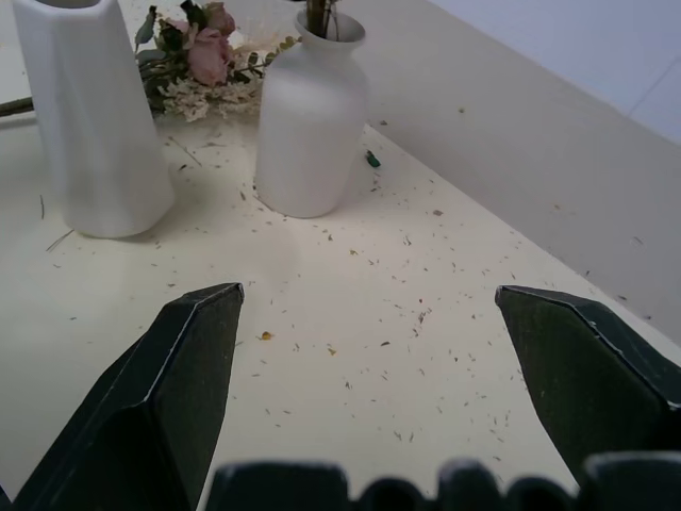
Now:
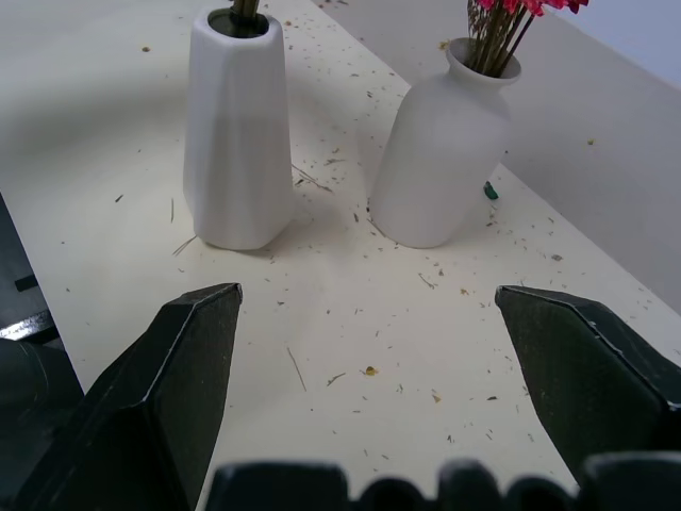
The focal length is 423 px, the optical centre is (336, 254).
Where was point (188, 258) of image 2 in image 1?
[65, 252]
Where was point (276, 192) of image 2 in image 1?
[147, 173]
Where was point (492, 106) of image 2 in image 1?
[344, 70]
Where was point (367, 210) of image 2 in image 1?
[254, 188]
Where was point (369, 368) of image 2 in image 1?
[265, 334]
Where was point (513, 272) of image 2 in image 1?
[398, 229]
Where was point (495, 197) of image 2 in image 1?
[377, 165]
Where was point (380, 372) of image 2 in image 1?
[276, 335]
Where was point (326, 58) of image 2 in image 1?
hidden
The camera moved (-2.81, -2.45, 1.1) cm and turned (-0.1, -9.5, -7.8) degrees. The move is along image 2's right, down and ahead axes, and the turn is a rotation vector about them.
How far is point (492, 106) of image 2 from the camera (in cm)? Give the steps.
Same point in image 1: (344, 70)
Lens distortion: small
Without the rotation = (344, 70) rotated by (0.1, 9.5, 7.8) degrees = (441, 73)
Shift in x = 441 - 492 = -51 px
Pixels from centre = 441 - 336 = 105 px
Depth = (focal length · move right - pixels from centre · move ahead) / shift = (423 · (-2.81) - 105 · 1.1) / (-51) = (-1188.63 - 115.5) / (-51) = -1304.13 / (-51) = 25.6 cm
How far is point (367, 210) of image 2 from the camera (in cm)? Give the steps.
Same point in image 1: (254, 188)
Lens distortion: small
Without the rotation = (254, 188) rotated by (0.1, 9.5, 7.8) degrees = (334, 183)
Shift in x = 334 - 367 = -33 px
Pixels from centre = 334 - 336 = -2 px
Depth = (focal length · move right - pixels from centre · move ahead) / shift = (423 · (-2.81) - (-2) · 1.1) / (-33) = (-1188.63 - (-2.2)) / (-33) = -1186.43 / (-33) = 36.0 cm
